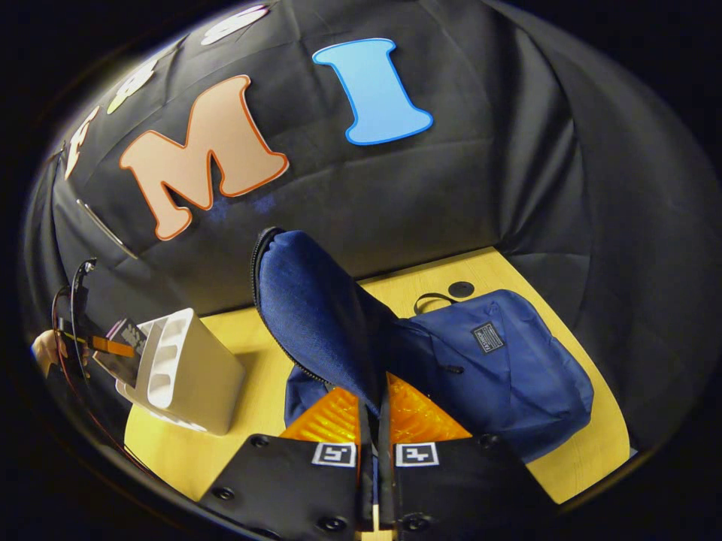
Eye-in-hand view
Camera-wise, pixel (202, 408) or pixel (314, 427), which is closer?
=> pixel (314, 427)
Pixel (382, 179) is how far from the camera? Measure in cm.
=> 40.3cm
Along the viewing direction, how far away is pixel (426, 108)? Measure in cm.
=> 31.9cm
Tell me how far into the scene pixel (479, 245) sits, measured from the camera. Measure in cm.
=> 51.1cm
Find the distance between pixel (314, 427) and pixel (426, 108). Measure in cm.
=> 48.2cm
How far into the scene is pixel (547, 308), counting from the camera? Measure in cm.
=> 33.4cm
